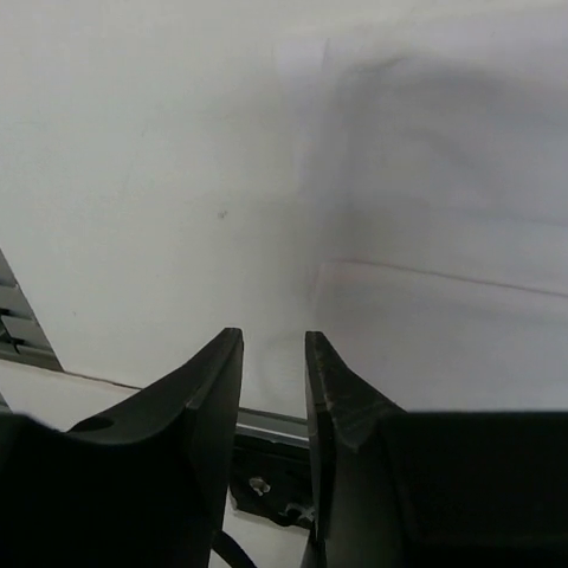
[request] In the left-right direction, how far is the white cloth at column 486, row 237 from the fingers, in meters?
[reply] 0.079 m to the right
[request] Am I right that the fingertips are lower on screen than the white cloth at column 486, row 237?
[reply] yes
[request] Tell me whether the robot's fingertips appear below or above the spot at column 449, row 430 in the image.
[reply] above
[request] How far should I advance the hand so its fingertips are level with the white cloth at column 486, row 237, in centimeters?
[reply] around 4.7 cm
